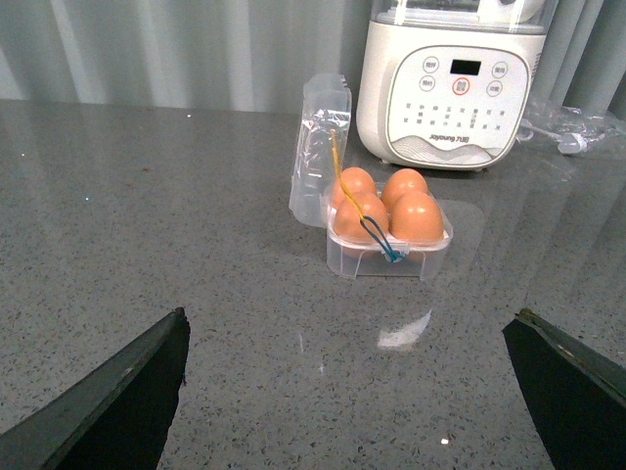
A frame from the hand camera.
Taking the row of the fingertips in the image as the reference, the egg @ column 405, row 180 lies above it.
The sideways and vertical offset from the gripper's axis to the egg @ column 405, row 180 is 7.3 centimetres right and 5.6 centimetres down.
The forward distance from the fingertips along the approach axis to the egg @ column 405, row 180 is 24.5 centimetres.
